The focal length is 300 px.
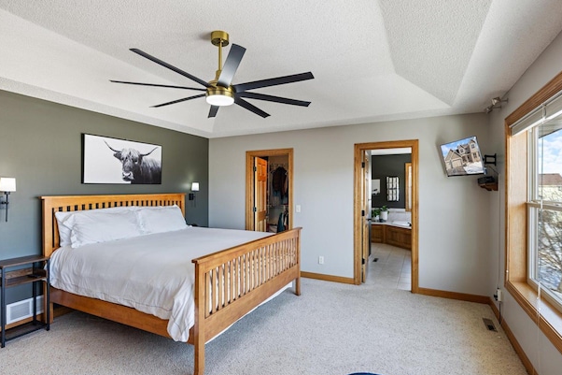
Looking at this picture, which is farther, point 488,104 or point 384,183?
point 384,183

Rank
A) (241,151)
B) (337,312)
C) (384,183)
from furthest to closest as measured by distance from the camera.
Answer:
1. (384,183)
2. (241,151)
3. (337,312)

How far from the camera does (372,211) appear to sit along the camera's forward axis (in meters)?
8.39

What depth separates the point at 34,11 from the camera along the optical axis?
89.3 inches

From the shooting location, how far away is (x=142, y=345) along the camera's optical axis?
110 inches

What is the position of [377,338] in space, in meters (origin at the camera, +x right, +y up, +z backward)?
(0.93, -1.47, -2.94)

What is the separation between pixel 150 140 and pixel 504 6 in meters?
4.40

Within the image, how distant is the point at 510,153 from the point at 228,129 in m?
3.90

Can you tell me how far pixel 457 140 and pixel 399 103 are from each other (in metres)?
0.86

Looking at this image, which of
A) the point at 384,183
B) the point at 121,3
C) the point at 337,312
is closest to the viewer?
the point at 121,3

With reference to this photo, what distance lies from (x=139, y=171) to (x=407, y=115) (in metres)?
3.88

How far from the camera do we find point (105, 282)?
2.76m

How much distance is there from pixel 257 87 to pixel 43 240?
290 cm

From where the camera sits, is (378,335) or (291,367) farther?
(378,335)

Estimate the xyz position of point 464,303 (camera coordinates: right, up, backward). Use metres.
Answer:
(2.33, -1.48, -3.89)

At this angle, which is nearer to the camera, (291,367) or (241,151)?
(291,367)

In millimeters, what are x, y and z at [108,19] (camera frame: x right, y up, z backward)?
(-1323, 1288, -2342)

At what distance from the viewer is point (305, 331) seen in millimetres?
3075

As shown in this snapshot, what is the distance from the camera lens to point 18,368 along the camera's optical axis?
2420 millimetres

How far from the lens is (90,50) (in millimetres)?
2886

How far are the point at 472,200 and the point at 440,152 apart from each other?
738 millimetres

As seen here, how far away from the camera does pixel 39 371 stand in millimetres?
2386

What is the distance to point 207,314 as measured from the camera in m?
2.39
